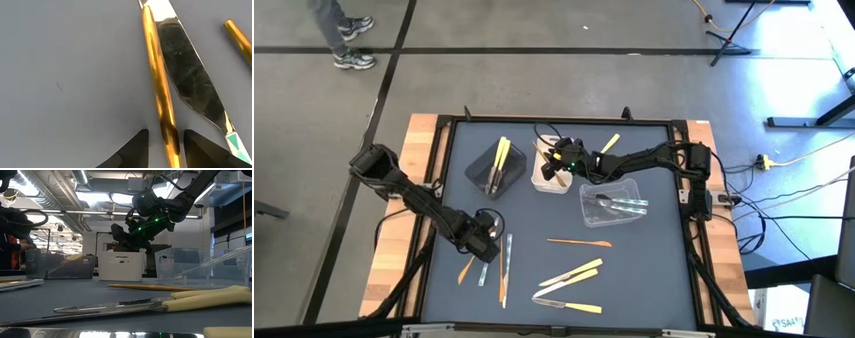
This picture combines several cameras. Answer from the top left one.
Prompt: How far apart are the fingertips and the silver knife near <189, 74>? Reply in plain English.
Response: Approximately 3.9 cm.

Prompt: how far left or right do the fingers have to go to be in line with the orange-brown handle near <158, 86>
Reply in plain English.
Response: For the orange-brown handle near <158, 86>: 0.5 cm left.

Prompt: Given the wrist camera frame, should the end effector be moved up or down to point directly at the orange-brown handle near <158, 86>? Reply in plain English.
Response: Direction: up.

